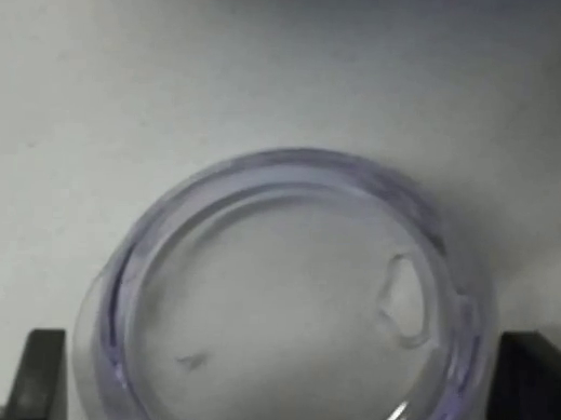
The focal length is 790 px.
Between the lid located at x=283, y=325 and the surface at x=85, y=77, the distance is 66 millimetres.
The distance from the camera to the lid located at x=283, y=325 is 170 millimetres.
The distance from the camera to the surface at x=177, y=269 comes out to 164 millimetres.
